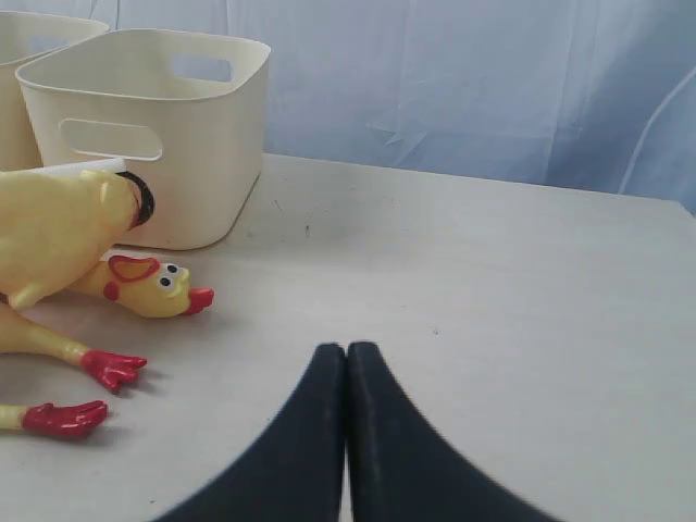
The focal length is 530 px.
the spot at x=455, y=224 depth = 572 millimeters.
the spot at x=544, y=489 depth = 313 millimeters.
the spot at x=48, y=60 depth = 472 millimeters.
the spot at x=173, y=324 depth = 409 millimeters.
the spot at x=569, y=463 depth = 329 millimeters.
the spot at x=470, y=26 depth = 709 millimeters.
